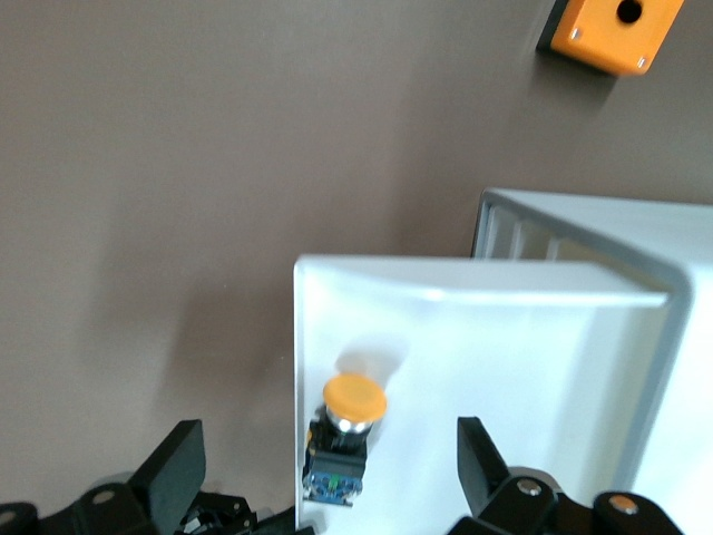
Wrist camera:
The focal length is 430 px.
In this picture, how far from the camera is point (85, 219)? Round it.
17 inches
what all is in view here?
An open white drawer unit, a part with a round orange cap, an orange box with a dark hole, and black gripper fingers.
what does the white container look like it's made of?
It looks like smooth white plastic.
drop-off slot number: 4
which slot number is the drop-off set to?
The drop-off is set to slot 4.
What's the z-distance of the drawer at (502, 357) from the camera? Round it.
9 inches
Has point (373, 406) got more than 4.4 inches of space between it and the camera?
yep
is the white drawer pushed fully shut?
No, it's pulled open.
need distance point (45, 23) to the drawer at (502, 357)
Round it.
18 inches
